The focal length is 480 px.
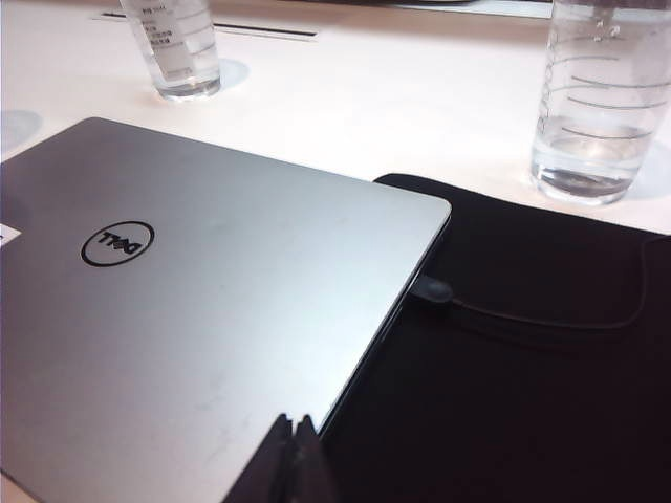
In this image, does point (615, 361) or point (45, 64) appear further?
point (45, 64)

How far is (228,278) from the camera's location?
0.247 metres

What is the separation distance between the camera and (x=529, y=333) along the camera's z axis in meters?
0.231

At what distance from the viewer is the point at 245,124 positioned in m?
0.431

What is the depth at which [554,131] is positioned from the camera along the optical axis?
30.0 centimetres

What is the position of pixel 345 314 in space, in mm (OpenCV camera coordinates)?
(2, 31, 225)

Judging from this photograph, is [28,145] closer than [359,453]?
No

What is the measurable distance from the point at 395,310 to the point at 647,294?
0.132 meters

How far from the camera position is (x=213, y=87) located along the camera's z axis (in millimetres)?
483

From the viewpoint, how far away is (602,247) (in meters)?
0.275

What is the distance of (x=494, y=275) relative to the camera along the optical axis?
262 mm

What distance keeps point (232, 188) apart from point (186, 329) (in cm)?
11.6

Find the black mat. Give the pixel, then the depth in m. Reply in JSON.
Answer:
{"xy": [524, 367], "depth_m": 0.217}

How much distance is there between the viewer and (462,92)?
0.457 meters

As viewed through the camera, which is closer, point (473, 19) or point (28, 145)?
point (28, 145)

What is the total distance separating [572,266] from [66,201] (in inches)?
12.27

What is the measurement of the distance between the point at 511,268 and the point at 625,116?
0.110 meters

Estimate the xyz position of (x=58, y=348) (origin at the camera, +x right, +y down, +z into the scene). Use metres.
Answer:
(-0.130, 0.045, 0.220)
